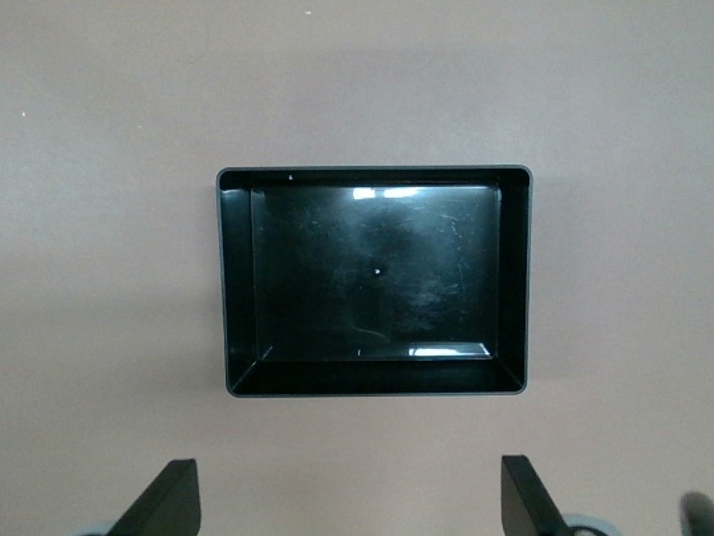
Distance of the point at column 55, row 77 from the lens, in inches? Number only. 24.9
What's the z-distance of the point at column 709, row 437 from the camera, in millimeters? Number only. 631
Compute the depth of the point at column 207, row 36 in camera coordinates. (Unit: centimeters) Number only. 61.7
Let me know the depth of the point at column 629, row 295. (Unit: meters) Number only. 0.619
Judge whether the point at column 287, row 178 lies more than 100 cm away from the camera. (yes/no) No
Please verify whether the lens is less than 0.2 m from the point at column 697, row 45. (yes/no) No
